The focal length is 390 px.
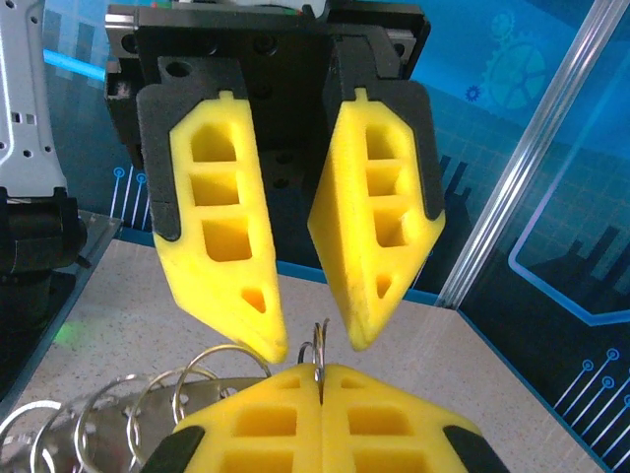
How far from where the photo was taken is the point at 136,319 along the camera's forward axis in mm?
472

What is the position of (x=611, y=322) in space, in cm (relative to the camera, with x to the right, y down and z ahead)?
(46.3, 12.9, 59.7)

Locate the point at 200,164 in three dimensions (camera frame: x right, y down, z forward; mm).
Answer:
(-27, -18, 90)

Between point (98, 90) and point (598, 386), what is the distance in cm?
90.8

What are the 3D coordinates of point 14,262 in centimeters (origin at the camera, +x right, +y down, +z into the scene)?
(-26.1, 1.9, 32.9)

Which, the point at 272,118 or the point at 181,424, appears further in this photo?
the point at 272,118

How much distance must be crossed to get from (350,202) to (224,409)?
57mm

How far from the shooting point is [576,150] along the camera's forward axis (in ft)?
2.35

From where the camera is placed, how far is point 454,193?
0.82m

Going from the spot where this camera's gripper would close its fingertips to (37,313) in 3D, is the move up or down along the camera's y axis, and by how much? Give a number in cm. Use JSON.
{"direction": "down", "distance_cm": 4.0}

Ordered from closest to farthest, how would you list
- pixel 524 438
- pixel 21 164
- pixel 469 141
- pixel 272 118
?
1. pixel 272 118
2. pixel 21 164
3. pixel 524 438
4. pixel 469 141

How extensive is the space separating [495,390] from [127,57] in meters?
0.68

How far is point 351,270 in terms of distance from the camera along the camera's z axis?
10.0 centimetres

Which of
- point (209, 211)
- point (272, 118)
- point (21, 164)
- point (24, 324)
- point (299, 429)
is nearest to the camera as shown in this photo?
point (299, 429)

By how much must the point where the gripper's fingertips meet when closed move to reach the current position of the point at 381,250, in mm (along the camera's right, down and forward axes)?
(15, -32, 5)

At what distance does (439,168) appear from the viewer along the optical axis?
10.6 cm

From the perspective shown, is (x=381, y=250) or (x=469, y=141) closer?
(x=381, y=250)

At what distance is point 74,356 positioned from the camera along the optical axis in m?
0.39

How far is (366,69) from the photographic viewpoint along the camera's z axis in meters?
0.11

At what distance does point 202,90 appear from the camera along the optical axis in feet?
0.32

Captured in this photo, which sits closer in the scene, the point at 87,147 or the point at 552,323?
the point at 87,147

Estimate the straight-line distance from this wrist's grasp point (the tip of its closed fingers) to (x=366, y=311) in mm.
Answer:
20

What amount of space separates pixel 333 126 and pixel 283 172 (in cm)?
4.4

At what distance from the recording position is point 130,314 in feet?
1.56

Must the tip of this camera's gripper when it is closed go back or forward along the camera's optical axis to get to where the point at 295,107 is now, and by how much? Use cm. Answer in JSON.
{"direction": "forward", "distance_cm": 3.4}

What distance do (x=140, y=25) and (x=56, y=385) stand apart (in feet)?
1.23

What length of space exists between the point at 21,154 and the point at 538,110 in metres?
0.85
